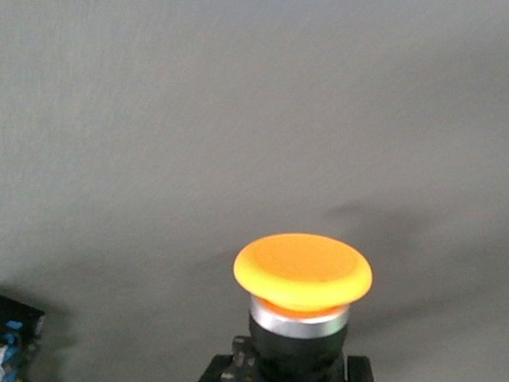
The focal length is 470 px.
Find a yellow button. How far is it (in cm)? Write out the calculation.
Pixel: (306, 273)
Opposite edges: (234, 273), (371, 273)
Size in the image = 371 - 234 = 137 px
Physical size: about 3.7 cm
Depth = focal length * physical size / size in the image = 470 * 3.7 / 137 = 12.7 cm
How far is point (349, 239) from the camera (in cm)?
19.4
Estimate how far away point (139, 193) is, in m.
0.187
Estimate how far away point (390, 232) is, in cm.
19.3
